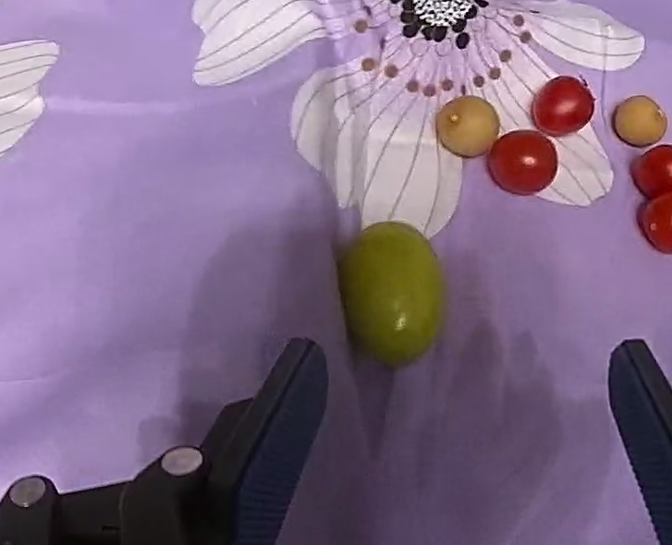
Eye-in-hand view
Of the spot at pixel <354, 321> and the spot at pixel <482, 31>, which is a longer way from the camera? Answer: spot at pixel <482, 31>
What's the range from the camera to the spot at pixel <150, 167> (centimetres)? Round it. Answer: 20
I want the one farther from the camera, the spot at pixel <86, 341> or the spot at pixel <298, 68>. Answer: spot at pixel <298, 68>
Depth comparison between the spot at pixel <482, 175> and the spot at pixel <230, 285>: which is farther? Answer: spot at pixel <482, 175>
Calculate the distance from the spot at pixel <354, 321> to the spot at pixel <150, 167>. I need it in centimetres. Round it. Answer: 10
